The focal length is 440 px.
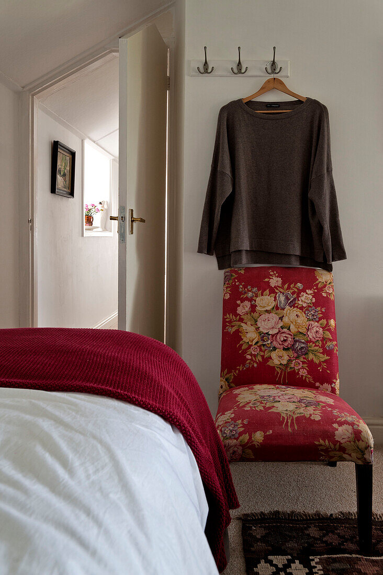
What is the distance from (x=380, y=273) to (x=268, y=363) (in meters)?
0.76

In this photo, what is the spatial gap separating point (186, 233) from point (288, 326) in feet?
2.26

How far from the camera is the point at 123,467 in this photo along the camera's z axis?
0.54m

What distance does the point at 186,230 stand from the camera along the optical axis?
215 centimetres

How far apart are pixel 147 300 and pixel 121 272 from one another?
385mm

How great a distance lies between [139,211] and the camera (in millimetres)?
2264

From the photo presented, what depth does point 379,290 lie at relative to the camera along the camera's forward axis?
6.91 feet

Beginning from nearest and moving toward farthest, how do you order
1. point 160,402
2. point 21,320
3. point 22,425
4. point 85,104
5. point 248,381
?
point 22,425 < point 160,402 < point 248,381 < point 21,320 < point 85,104

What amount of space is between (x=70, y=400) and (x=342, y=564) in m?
1.04

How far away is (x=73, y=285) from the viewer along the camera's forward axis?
3902 mm

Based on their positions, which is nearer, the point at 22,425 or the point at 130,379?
the point at 22,425

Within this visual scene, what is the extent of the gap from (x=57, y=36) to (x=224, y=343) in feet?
6.68

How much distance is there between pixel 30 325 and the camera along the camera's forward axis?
2.97 meters

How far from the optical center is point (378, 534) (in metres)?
1.39

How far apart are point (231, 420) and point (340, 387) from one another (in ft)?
3.26

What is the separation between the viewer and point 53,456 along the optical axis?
1.75 ft

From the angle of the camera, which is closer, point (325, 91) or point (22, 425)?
point (22, 425)

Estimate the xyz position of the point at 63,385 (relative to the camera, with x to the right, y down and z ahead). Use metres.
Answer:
(-0.23, 0.18, 0.78)

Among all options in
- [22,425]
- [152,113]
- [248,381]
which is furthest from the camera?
[152,113]

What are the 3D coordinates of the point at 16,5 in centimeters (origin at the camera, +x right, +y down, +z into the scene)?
(-87, -141, 218)

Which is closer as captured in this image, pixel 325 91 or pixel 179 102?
pixel 325 91

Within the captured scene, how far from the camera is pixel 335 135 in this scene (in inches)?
81.0

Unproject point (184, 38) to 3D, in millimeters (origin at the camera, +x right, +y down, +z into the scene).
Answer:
(-31, -1179, 2068)
